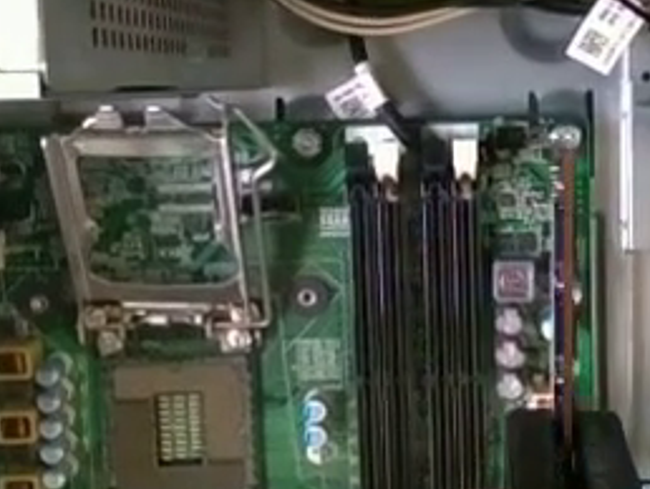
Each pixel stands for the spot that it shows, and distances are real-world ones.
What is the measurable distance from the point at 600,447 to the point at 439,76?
0.510ft

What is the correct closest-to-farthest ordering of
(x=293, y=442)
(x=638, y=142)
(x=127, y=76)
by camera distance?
(x=127, y=76) < (x=638, y=142) < (x=293, y=442)

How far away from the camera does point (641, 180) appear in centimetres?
27.3

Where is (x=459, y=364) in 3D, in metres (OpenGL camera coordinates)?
(0.038, -0.033, -0.278)

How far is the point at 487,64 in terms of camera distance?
279 mm

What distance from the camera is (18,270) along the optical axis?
0.972 feet

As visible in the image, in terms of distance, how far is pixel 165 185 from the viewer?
287 millimetres

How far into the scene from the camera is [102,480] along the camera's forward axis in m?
0.303

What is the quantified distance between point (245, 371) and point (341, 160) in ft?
0.214

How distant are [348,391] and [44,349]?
0.086 metres

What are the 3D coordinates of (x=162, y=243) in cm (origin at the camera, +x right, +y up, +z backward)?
(-4.4, 0.1, -29.0)

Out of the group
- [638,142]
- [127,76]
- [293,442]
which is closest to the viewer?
[127,76]

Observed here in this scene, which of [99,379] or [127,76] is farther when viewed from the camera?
[99,379]

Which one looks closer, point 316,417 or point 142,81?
point 142,81

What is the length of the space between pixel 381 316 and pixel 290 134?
5.6 centimetres

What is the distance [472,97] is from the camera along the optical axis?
11.05 inches

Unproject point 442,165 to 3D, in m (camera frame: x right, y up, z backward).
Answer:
(0.032, 0.021, -0.265)

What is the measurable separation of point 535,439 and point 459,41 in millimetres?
156

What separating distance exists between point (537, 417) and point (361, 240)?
0.122m

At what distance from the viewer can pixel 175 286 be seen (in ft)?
0.927

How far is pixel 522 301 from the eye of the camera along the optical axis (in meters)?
0.271

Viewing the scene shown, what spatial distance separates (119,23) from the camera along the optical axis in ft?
0.558

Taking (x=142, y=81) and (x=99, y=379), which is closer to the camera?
(x=142, y=81)
